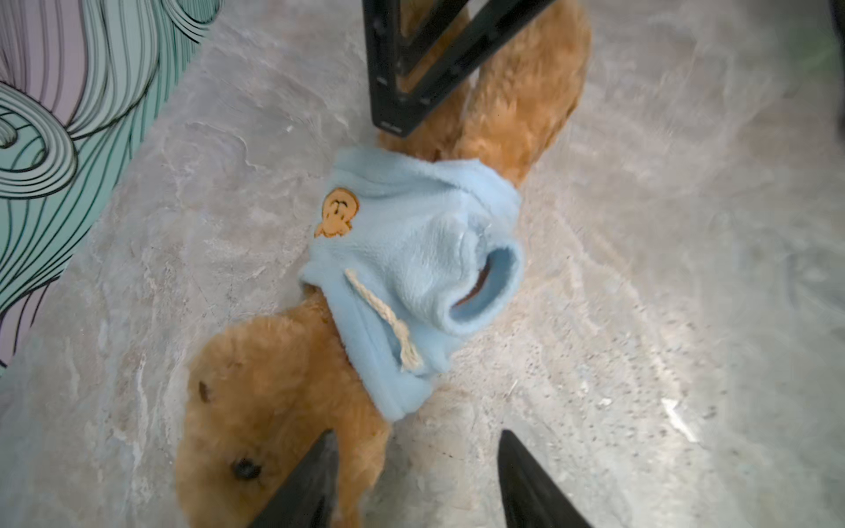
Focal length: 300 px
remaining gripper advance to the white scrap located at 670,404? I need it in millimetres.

~57 mm.

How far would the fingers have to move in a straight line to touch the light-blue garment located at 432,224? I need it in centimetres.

~7.8 cm.

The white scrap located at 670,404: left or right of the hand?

Right.

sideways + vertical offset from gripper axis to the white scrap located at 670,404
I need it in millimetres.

Right 148 mm, then down 52 mm.

